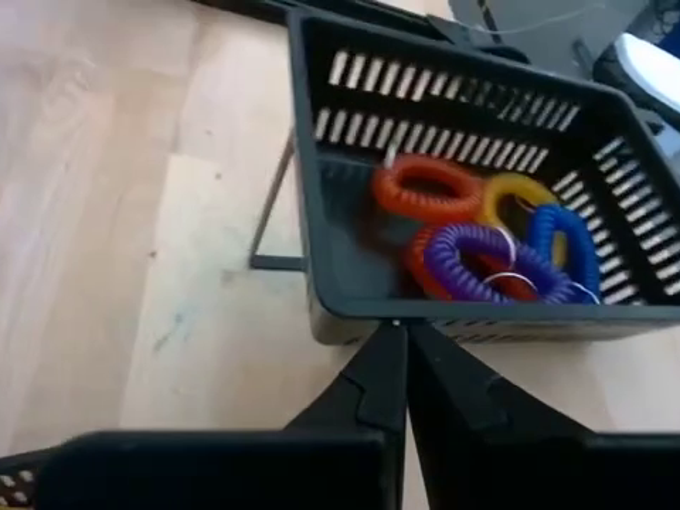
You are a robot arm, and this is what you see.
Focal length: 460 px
Query: Camera distance of the point at (x=354, y=122)?
Result: About 27.8 cm.
Query: what depth is the point at (x=21, y=343) at
Result: About 25.7 cm.
Query: The point at (x=554, y=29) further away than the point at (x=36, y=230)? Reply YES or NO.
Result: YES.
